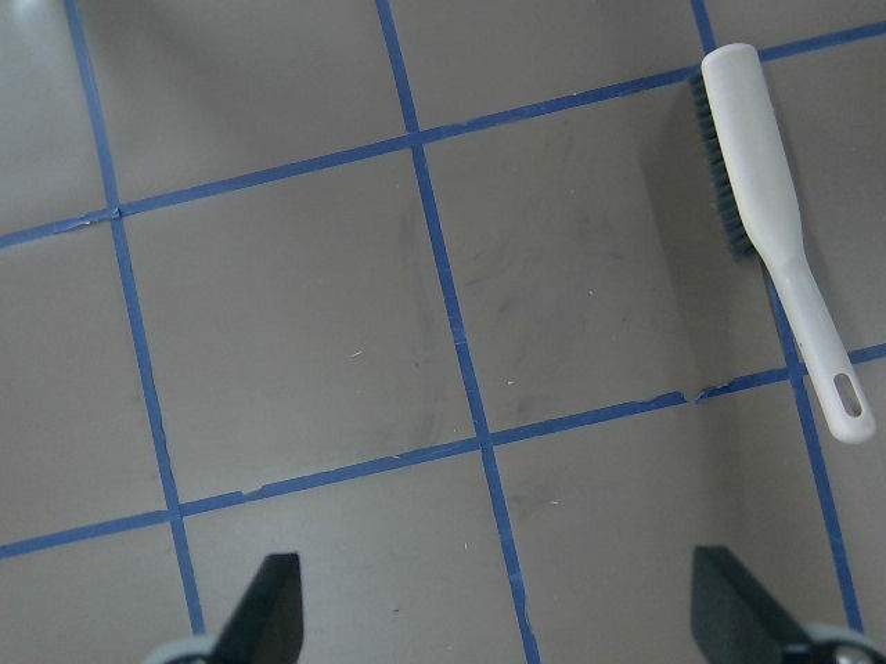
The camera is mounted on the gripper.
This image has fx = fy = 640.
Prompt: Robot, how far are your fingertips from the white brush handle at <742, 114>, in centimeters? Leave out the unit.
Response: 39.1

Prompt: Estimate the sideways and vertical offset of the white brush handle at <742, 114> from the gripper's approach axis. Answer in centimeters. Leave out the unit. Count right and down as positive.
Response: [18.6, -17.7]

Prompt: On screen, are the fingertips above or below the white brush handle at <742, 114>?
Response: below

